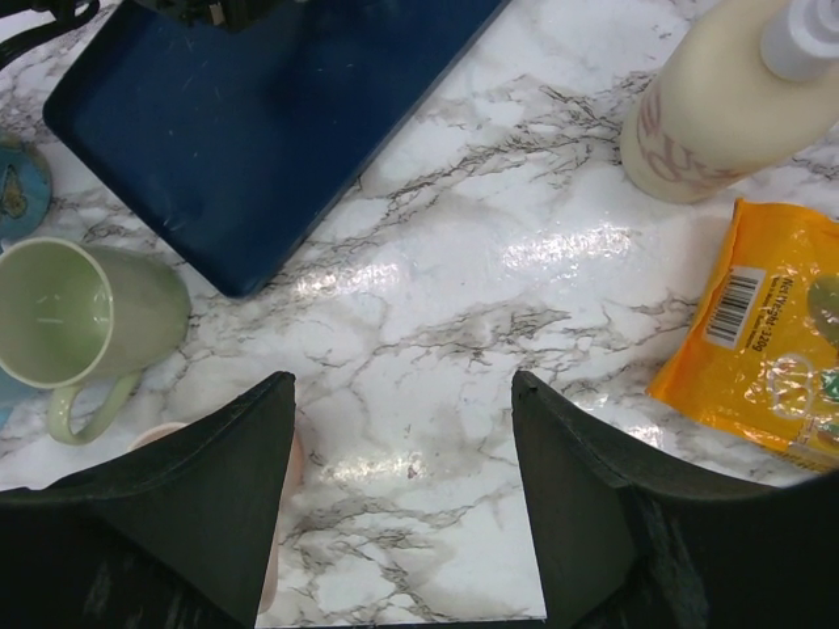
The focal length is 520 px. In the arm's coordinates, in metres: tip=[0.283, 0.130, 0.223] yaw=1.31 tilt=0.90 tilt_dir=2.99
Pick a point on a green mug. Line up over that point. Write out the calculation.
Green mug: pixel (88, 313)
Going straight down, the gripper lands at: (453, 353)
Offset right in the image ≈ -0.259 m
Offset up in the image ≈ 0.029 m
Image right, in the arm's axes = (cos(yaw), sin(yaw)) = (cos(1.31), sin(1.31)) = (0.258, 0.966)
Image up, in the arm's axes = (-sin(yaw), cos(yaw)) = (-0.966, 0.258)
Move = offset right · image right + offset up · image up = -0.259 · (0.258, 0.966) + 0.029 · (-0.966, 0.258) = (-0.095, -0.243) m
New position = tip + move = (0.283, 0.130) + (-0.095, -0.243) = (0.188, -0.113) m
Length of the move = √((-0.095)² + (-0.243)²) = 0.261 m
Lined up already (within 0.02 m)? 0.261 ≥ 0.02, so no
